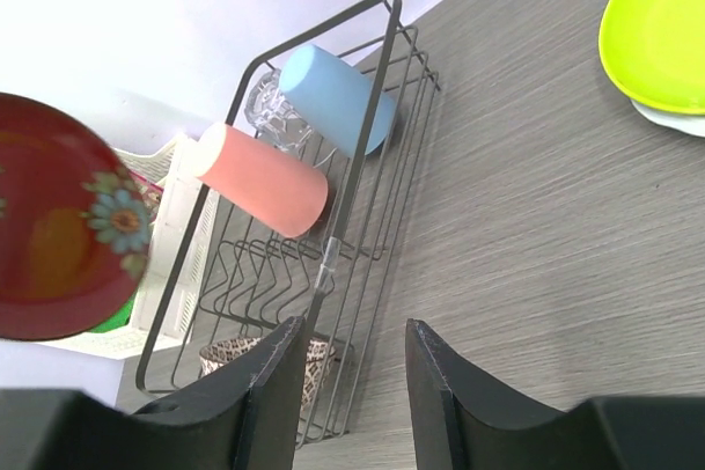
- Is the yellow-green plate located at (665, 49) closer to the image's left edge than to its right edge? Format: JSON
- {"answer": "no"}
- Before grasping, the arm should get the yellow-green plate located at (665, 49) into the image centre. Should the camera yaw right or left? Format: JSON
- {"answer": "right"}
